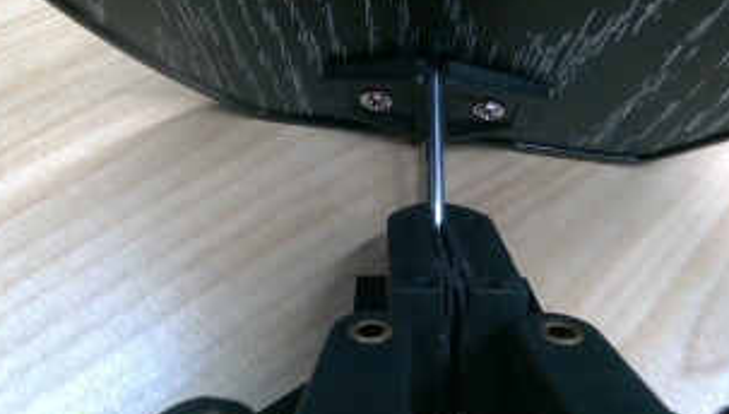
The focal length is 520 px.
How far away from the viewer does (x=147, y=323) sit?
10.6 centimetres

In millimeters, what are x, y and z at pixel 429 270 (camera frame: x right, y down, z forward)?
(10, 10, 78)

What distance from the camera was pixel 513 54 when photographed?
0.299 ft

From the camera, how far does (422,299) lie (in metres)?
0.07

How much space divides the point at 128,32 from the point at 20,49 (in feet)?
0.26

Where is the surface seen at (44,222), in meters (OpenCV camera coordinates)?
(-0.071, 0.004, 0.118)

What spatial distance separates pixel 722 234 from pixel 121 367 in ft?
0.44

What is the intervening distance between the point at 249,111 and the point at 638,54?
0.09 m

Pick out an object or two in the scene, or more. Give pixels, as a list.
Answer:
- thin metal rod (434,148)

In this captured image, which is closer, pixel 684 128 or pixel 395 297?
pixel 395 297

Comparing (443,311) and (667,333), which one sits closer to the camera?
(443,311)

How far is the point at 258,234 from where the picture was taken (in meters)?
0.12

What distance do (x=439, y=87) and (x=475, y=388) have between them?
4.8 centimetres

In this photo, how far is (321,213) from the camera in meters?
0.12

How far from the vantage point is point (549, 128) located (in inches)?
4.64

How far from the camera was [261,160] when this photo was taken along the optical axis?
129 millimetres

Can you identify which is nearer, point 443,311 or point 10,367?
point 443,311

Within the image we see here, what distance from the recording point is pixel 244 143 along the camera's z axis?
0.432 ft
